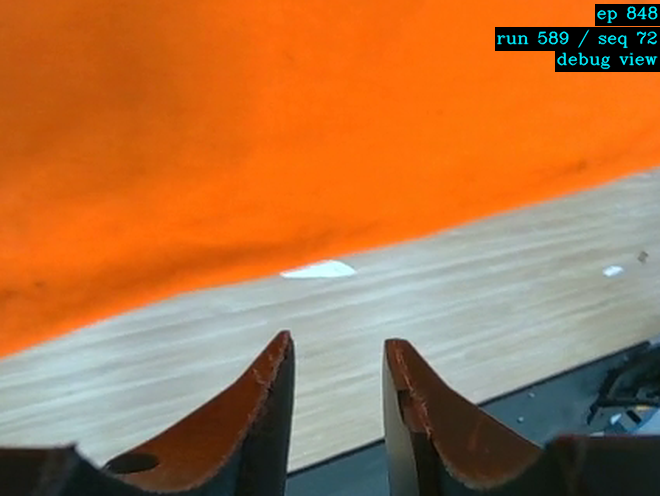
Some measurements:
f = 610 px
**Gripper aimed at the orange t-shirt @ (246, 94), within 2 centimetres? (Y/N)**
N.

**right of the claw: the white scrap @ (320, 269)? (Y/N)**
N.

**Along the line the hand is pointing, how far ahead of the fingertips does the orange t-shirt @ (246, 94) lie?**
7.4 centimetres.

